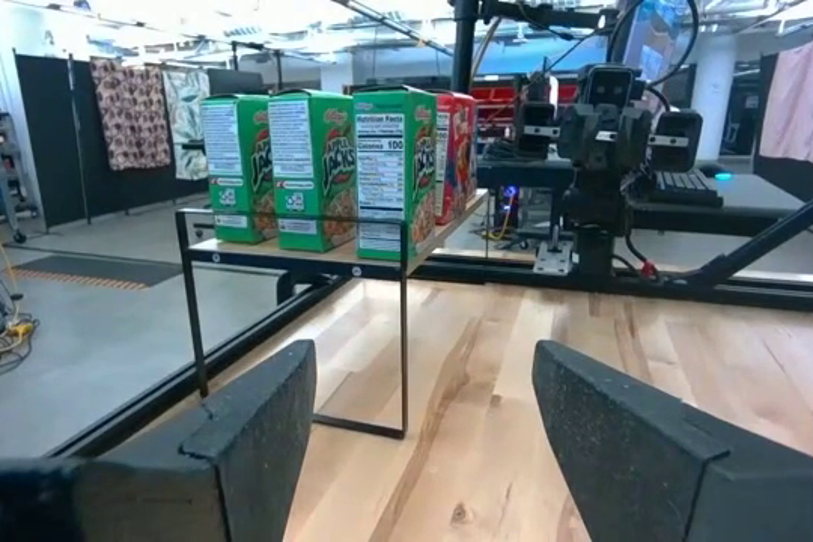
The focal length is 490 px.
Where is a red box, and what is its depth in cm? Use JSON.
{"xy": [456, 181], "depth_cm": 48.9}
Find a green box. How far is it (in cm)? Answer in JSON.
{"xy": [312, 134], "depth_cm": 36.4}
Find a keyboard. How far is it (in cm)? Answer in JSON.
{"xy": [684, 188], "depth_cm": 100.2}
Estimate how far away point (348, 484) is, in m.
0.351
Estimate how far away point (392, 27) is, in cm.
473.1
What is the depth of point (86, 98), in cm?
494.3
